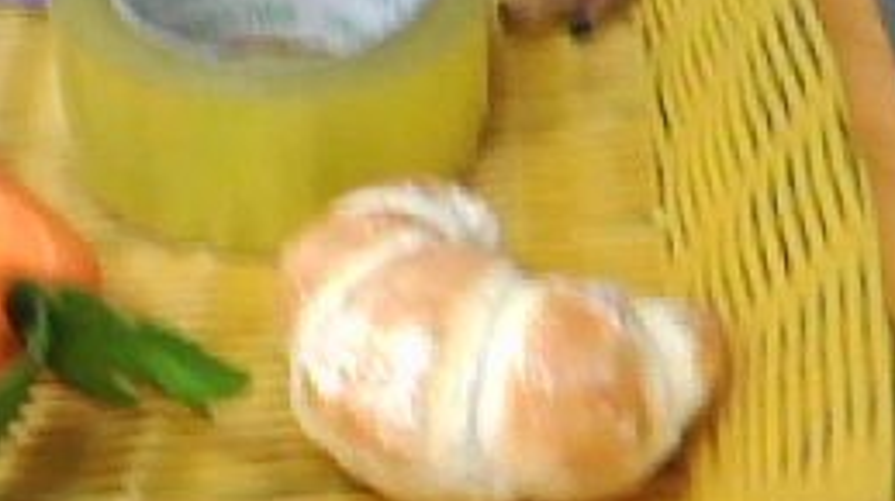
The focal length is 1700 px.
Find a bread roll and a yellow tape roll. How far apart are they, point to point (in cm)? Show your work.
Bread roll: at (461, 378), depth ≈ 32.2 cm
Yellow tape roll: at (271, 22), depth ≈ 47.4 cm
Offset across the image ≈ 11.0 cm
Depth offset = 47.4 − 32.2 = 15.2 cm
Total distance = √(offset across the image² + depth offset²) = √(11.0² + 15.2²) = 18.8 cm
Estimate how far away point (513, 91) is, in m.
0.466
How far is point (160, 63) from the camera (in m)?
0.394
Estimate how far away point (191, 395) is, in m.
0.344
